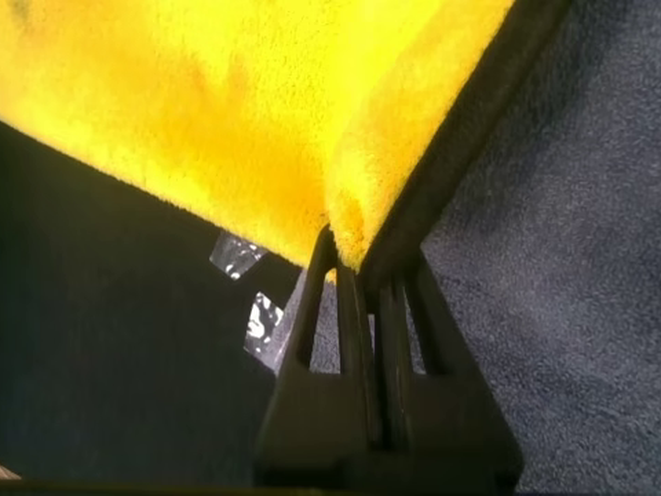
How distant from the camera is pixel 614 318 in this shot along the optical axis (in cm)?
12.1

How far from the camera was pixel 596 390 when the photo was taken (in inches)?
5.01

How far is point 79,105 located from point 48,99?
0.01m

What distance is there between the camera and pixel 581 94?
115mm

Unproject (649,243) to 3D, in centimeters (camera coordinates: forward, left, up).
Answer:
(11.4, -8.2, 0.1)

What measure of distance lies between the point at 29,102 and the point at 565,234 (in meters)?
0.20

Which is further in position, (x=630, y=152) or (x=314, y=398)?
(x=630, y=152)

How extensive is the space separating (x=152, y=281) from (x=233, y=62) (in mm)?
97

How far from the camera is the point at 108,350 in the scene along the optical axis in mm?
206

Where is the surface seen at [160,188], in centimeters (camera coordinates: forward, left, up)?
(16.2, 6.2, 2.2)

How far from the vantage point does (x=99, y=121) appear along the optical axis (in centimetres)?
16.3

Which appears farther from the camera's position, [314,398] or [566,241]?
[566,241]

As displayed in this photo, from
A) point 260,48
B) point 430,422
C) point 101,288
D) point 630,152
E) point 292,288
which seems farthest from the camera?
point 101,288

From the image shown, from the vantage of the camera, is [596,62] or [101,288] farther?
[101,288]

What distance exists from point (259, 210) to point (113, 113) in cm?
6.6

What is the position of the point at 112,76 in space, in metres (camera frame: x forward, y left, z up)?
(0.155, 0.076, 0.060)

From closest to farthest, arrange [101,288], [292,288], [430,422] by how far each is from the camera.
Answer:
[430,422], [292,288], [101,288]

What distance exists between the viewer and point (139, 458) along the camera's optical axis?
0.708ft

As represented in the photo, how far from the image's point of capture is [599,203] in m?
0.12

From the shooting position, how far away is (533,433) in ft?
0.44

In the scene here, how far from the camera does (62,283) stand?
0.675 ft

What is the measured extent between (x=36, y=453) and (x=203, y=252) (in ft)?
0.59

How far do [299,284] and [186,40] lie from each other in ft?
0.28
